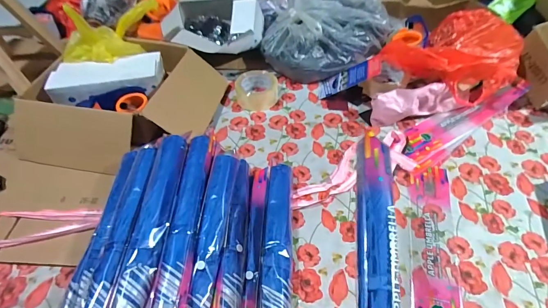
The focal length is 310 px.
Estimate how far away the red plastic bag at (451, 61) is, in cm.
72.5
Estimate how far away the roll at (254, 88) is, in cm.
77.7
